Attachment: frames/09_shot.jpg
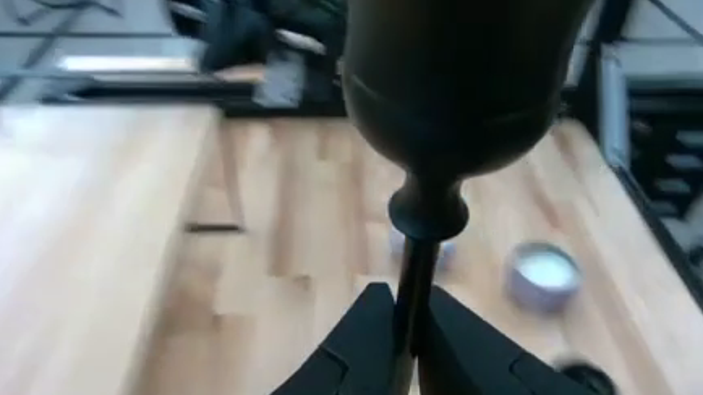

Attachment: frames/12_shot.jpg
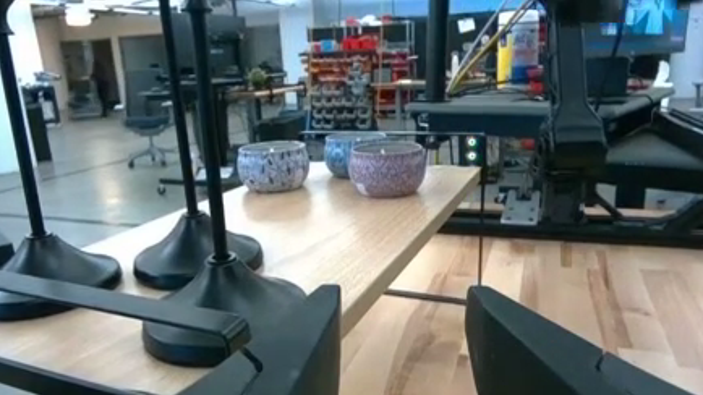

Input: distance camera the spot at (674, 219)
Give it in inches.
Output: Depth: 30.4 inches.
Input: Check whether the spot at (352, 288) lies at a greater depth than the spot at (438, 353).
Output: no
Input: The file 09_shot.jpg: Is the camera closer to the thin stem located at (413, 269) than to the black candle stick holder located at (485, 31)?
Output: no
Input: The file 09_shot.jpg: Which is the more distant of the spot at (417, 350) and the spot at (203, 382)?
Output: I'd go with the spot at (203, 382).
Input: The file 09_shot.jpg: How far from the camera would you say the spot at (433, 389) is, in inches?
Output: I'd estimate 3.3 inches.
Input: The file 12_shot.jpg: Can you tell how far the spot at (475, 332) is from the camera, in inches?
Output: About 3.9 inches.
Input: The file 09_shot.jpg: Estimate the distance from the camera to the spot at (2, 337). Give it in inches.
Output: Around 12.2 inches.
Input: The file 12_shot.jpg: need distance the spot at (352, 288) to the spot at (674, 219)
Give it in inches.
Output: Best guess: 27.0 inches.
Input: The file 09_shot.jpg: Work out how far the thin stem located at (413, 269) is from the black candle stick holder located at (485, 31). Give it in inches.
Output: Roughly 1.6 inches in a straight line.
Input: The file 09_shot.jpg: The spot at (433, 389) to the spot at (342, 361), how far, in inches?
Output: About 0.9 inches apart.
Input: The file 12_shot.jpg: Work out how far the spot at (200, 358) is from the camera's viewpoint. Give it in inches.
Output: That's 8.6 inches.
